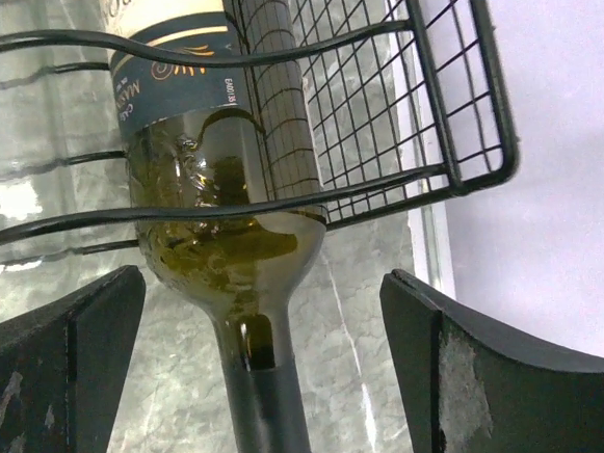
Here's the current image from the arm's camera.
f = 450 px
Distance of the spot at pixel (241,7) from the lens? Approximately 15 centimetres
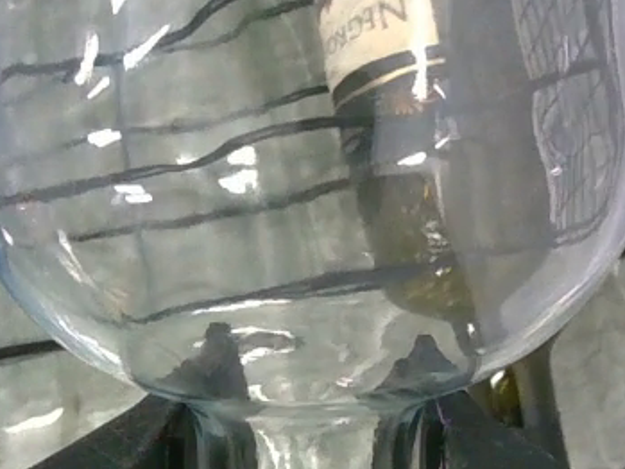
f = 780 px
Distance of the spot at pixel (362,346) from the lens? Approximately 9 centimetres
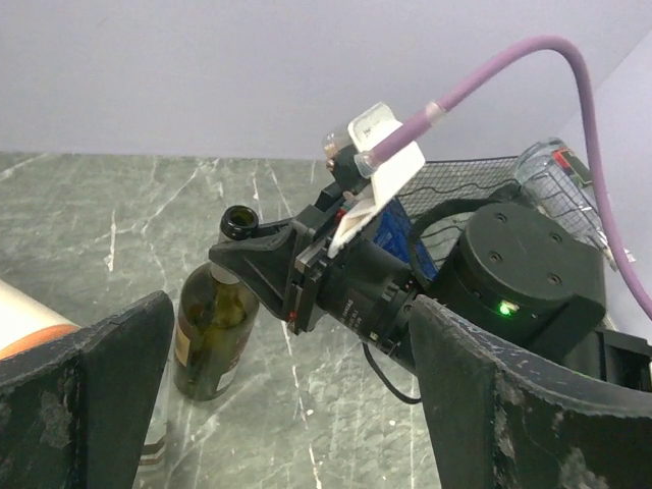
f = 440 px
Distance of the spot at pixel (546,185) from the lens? Approximately 71 centimetres
